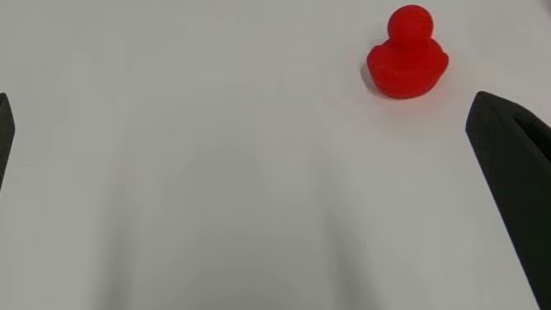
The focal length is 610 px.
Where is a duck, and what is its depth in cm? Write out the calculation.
Position in the image: (406, 54)
Opposite edges: (386, 96), (432, 18)
Size in the image = √((432 - 386)² + (96 - 18)²) = 91 px
Real size ≈ 4.9 cm
Distance from the camera = focal length · real size / size in the image = 610 · 4.9 / 91 = 32.8 cm
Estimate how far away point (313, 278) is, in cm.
27.4
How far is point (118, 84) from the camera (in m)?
0.432
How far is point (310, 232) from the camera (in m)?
0.294
